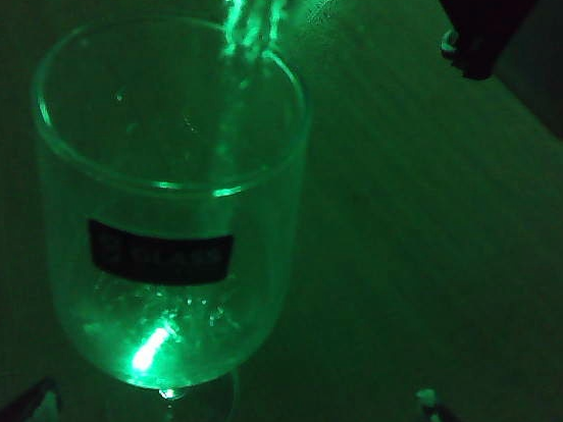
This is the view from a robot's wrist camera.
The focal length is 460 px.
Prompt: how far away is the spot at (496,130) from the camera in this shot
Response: roughly 47.0 cm

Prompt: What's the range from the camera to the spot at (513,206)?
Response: roughly 41.0 cm

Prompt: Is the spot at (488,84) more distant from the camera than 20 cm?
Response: yes

